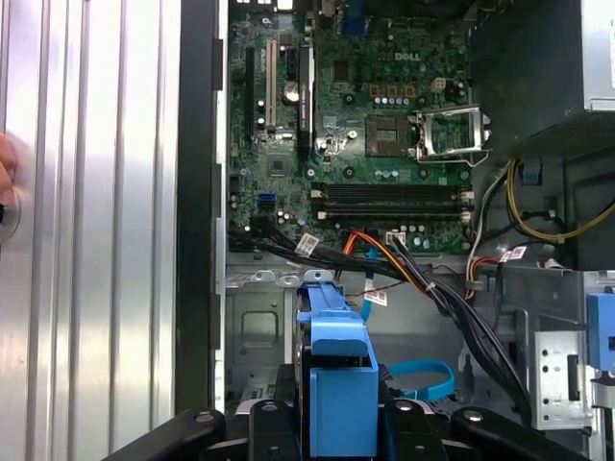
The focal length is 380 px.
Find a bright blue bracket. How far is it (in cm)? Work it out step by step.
Location: (344, 391)
Opposite edges: (310, 373), (376, 366)
Size in pixels = √((376 − 310)² + (373 − 366)²) = 66 px
Physical size ≈ 2.1 cm
Distance = focal length × physical size / size in pixels = 380 × 2.1 / 66 = 12.1 cm
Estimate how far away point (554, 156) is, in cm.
36.3
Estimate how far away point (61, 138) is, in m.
0.388
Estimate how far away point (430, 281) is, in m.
0.325
